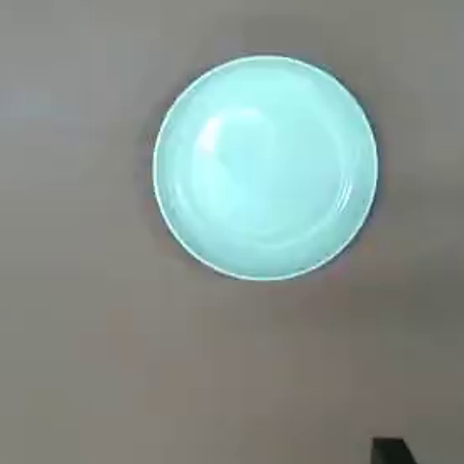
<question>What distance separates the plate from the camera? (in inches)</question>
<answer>23.5</answer>
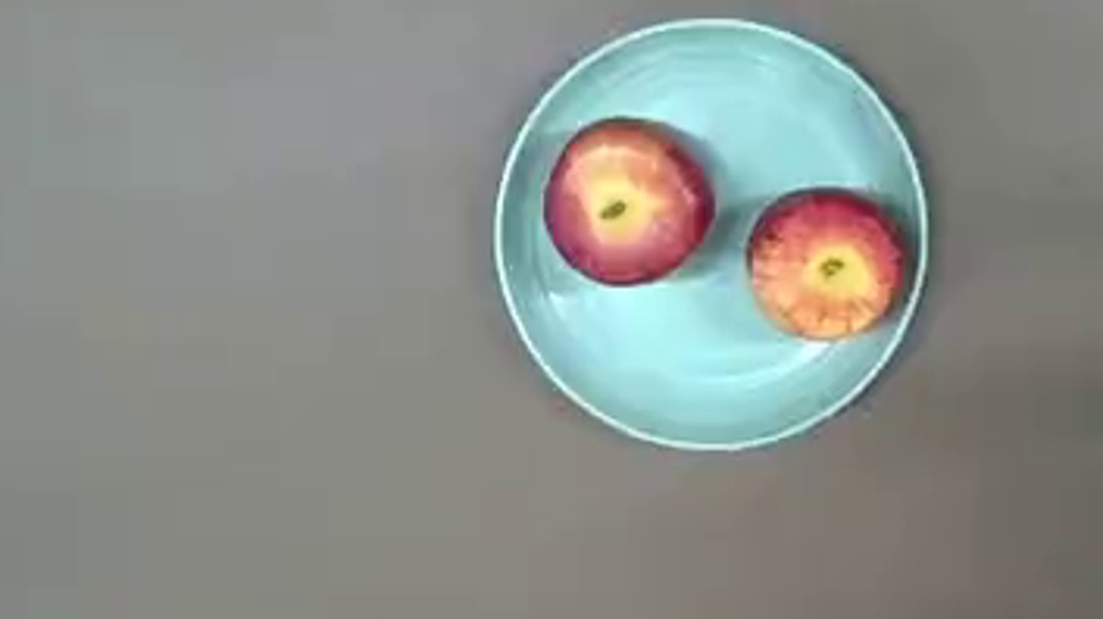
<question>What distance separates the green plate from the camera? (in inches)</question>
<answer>22.9</answer>
